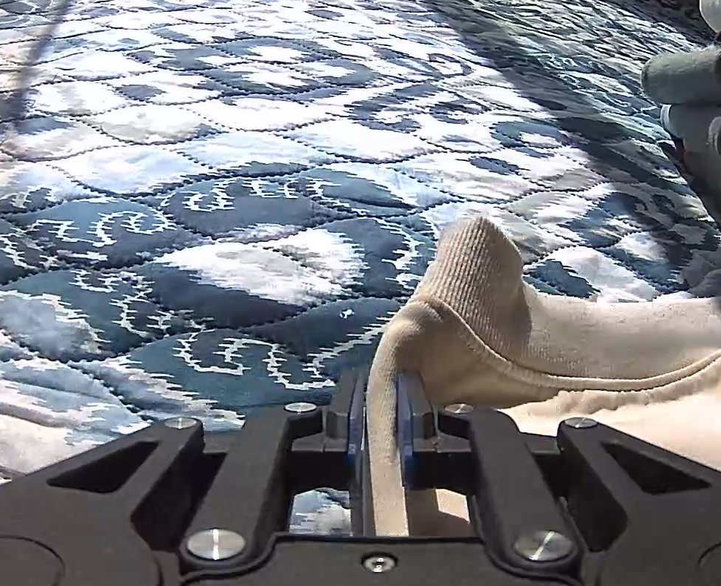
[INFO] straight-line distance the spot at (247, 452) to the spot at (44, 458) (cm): 9.7
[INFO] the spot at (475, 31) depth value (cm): 50.2
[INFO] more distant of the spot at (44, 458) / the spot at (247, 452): spot at (44, 458)
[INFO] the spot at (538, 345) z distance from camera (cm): 18.7
